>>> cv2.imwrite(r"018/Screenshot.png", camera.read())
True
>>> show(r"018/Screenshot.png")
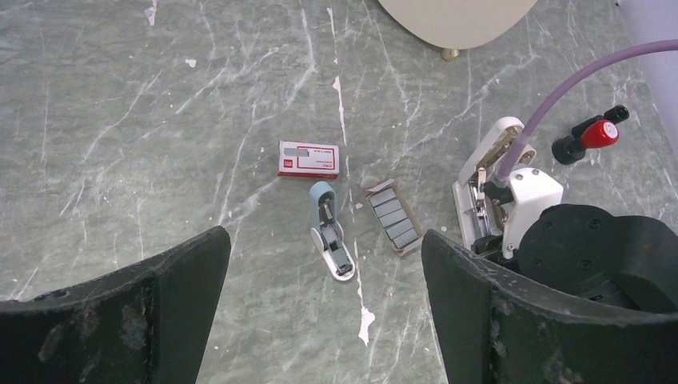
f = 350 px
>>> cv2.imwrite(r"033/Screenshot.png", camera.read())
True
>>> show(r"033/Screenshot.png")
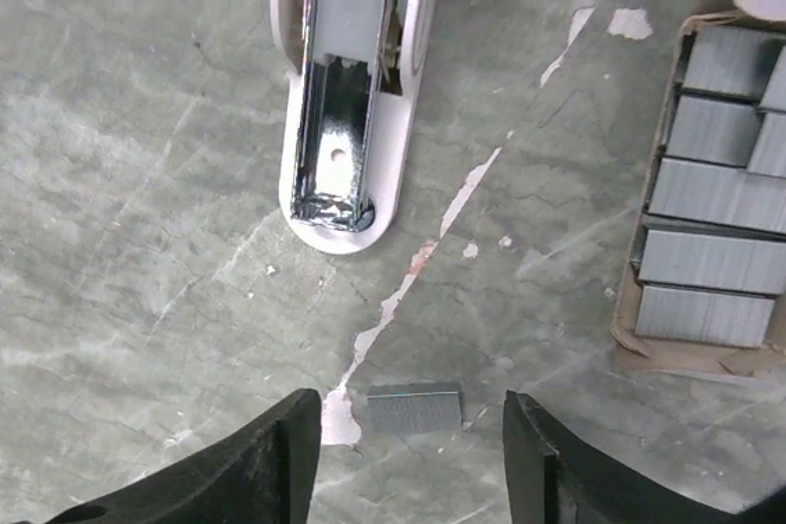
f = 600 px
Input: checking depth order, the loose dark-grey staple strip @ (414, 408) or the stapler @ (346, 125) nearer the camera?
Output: the stapler
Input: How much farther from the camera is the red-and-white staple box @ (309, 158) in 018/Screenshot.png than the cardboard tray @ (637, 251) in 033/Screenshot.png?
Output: 24.7cm
